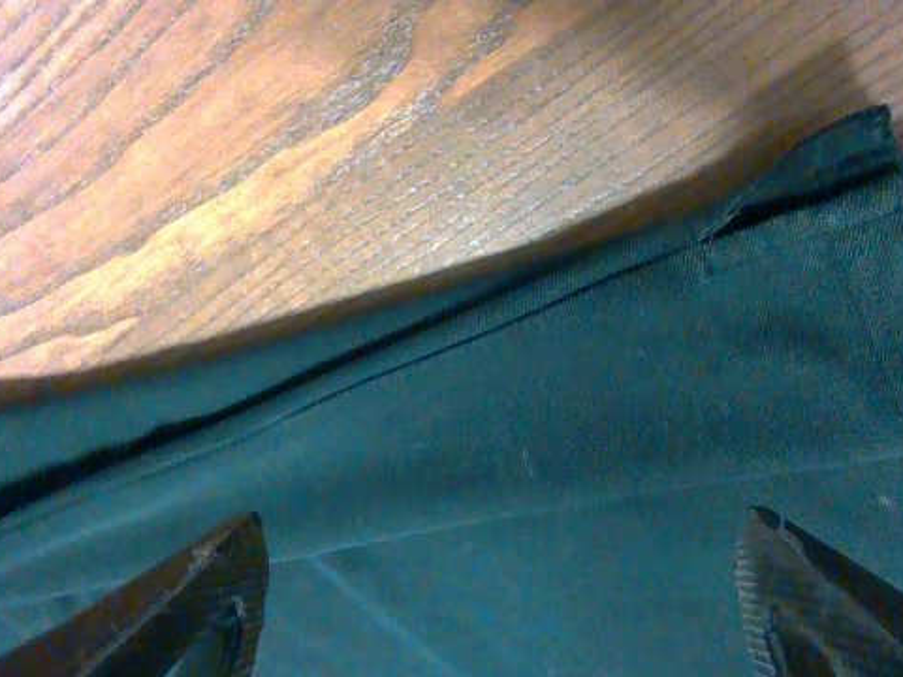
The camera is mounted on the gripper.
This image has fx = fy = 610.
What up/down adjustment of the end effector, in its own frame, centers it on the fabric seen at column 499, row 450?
Down 1.8in.
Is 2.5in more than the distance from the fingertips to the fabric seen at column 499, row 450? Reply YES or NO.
NO.
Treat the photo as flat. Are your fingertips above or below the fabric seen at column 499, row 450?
Below.
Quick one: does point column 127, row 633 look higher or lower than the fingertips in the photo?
Lower.
